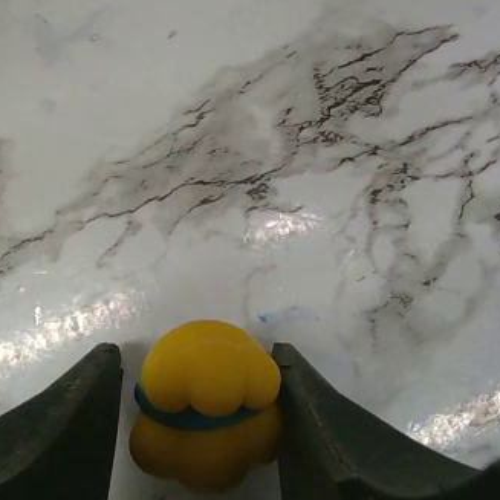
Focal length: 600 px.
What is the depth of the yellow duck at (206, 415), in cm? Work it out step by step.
True span ~ 3.6 cm
Opposite edges: (199, 492), (216, 321)
Span in pixels = sqrt((216 - 199)**2 + (492 - 321)**2) = 172 px
Depth = focal length * true span / span in pixels = 600 * 3.6 / 172 = 12.6 cm
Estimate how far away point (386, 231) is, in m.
0.154
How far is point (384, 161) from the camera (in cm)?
15.6
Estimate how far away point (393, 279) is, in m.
0.153
